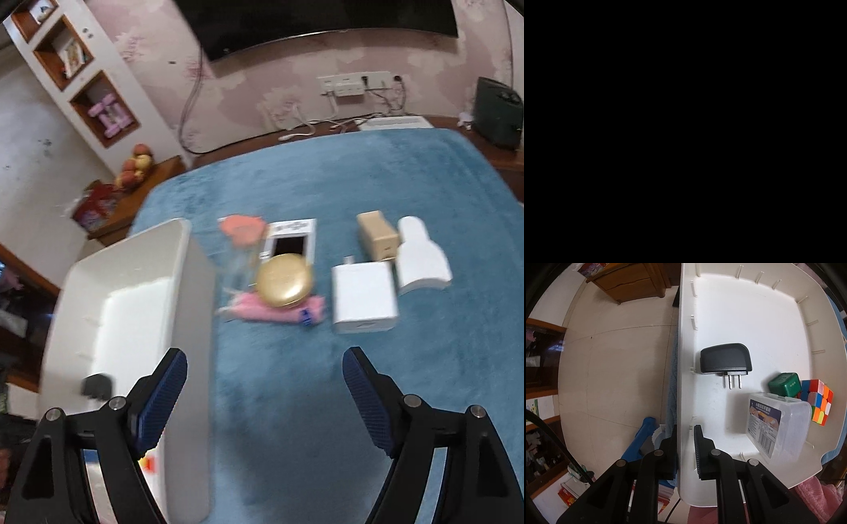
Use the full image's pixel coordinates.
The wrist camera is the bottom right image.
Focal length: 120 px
- sensor-to-black plug adapter at (724, 361) distance: 14.0 cm
- the spot at (706, 424) camera range: 18.8 cm
- distance camera to the spot at (674, 448): 8.9 cm
- the spot at (615, 439) range from camera: 95.0 cm
- the spot at (723, 425) depth estimate: 18.6 cm
- which farther the spot at (733, 369) or the spot at (747, 470): the spot at (733, 369)
